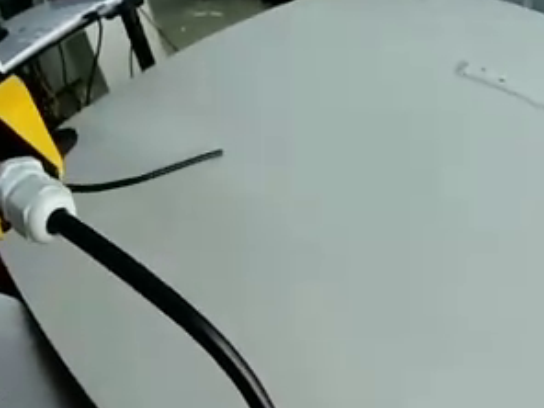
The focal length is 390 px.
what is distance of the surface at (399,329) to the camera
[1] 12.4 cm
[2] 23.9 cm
2
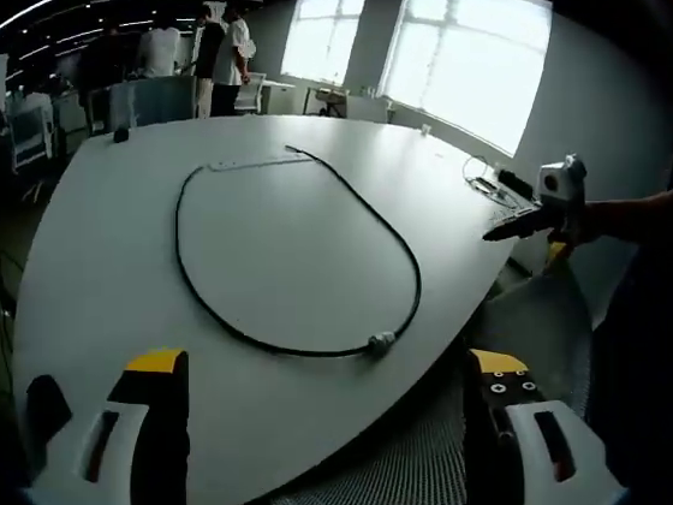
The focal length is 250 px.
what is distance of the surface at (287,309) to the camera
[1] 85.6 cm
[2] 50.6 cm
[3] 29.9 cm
3
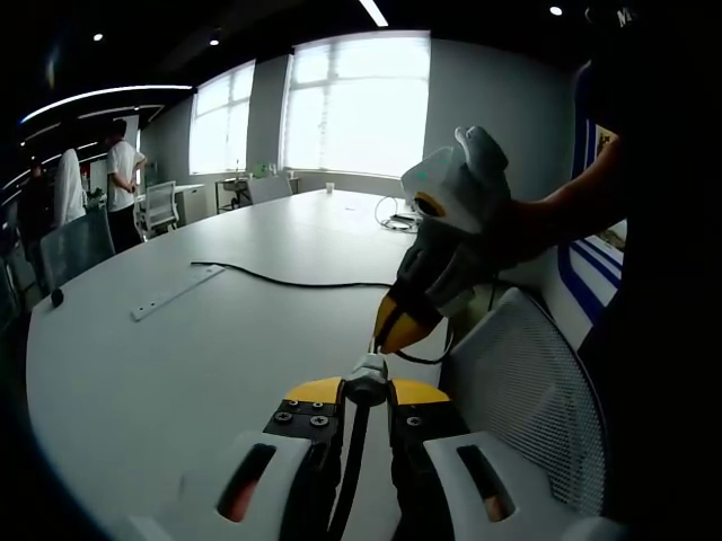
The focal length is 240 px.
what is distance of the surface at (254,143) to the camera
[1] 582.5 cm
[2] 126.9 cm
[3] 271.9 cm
3
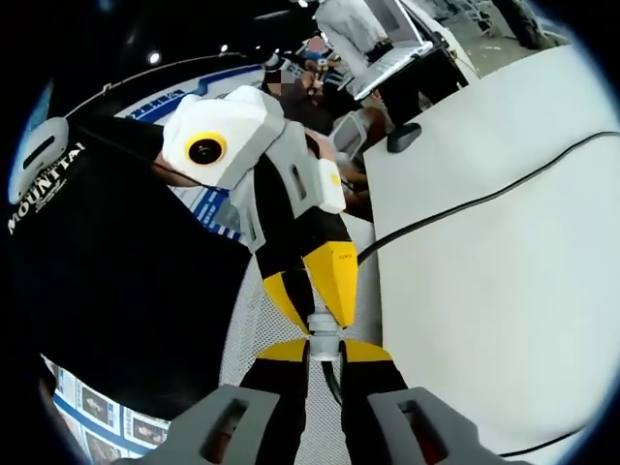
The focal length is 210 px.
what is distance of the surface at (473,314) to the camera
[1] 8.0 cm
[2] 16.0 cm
2
